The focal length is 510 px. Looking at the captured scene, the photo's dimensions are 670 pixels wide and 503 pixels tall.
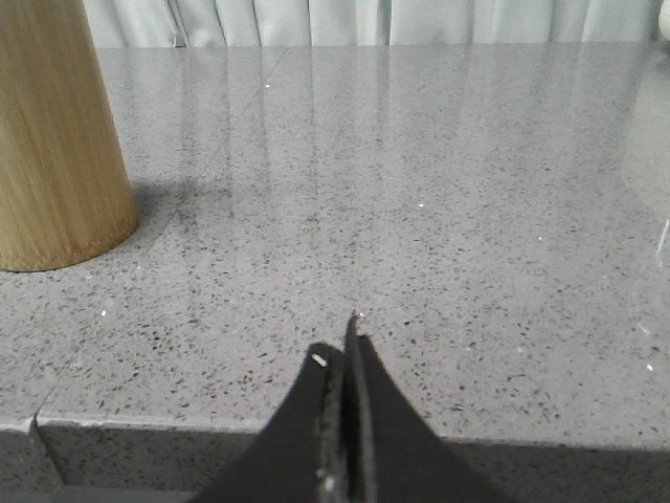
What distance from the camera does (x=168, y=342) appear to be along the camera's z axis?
0.706 feet

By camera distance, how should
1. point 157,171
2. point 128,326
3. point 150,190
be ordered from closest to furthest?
1. point 128,326
2. point 150,190
3. point 157,171

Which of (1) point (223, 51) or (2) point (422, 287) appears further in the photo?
(1) point (223, 51)

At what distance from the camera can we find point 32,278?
0.257 metres

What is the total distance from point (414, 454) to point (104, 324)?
0.624 feet

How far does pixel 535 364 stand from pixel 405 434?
0.462ft

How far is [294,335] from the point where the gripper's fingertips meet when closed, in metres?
0.102

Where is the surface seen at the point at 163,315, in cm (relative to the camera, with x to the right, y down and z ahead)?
(-7.5, 3.4, 23.0)

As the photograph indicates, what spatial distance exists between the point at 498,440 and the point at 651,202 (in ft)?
0.689

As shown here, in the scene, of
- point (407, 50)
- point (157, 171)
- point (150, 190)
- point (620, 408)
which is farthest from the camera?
point (407, 50)

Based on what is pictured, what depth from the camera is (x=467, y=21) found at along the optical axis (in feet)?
2.270

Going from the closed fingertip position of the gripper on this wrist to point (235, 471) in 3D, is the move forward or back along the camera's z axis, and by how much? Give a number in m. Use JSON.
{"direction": "back", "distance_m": 0.048}

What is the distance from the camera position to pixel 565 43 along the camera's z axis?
0.689 metres

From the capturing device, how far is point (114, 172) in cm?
27.0

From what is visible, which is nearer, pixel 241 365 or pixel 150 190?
pixel 241 365

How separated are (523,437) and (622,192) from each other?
0.210 metres

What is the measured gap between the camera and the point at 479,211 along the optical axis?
0.304 m

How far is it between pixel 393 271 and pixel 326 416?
17.4cm

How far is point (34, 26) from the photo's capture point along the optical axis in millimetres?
215

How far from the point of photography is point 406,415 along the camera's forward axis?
0.082 meters

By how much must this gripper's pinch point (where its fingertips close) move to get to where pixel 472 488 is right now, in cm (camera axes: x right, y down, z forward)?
(1.4, -0.2, -5.4)

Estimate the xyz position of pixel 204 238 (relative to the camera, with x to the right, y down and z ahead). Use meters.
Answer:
(-0.070, -0.001, 0.286)

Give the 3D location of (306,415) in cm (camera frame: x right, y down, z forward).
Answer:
(-0.4, 2.8, 8.2)

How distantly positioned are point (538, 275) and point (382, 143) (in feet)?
0.621

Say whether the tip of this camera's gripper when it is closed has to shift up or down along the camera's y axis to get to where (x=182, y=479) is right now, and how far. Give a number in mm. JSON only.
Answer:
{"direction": "down", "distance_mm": 55}

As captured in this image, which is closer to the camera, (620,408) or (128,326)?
(620,408)

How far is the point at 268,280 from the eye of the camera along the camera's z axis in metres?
0.251
